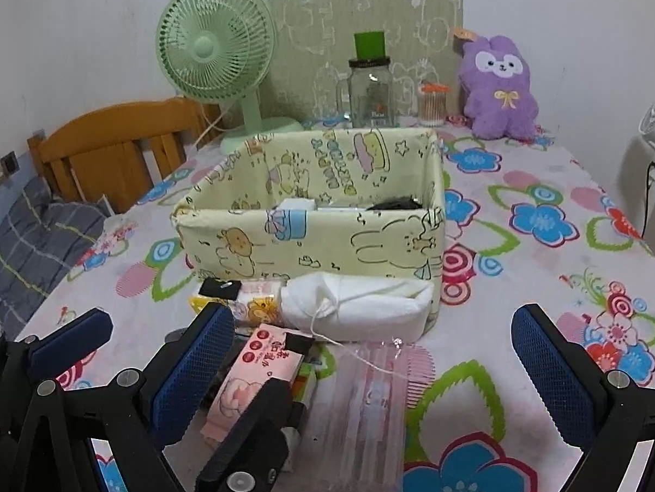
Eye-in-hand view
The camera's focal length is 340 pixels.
how big is the white soft pouch lengthwise
A) 17.1 cm
B) 2.2 cm
C) 4.3 cm
D) 8.6 cm
D

For the log: distance between the white soft pouch at (348, 308) and the purple plush toy at (494, 71)?
A) 51.3 cm
B) 110.1 cm
A

camera to the yellow cartoon-print fabric basket distance pls
A) 54.6 cm
B) 88.5 cm
C) 33.7 cm
D) 20.8 cm
D

The purple plush toy — depth?
A) 53.2 cm
B) 32.0 cm
C) 19.2 cm
D) 11.6 cm
A

How far back from the lens is the white soft pouch?
A) 10.7 cm
B) 31.8 cm
C) 6.3 cm
D) 18.5 cm
D

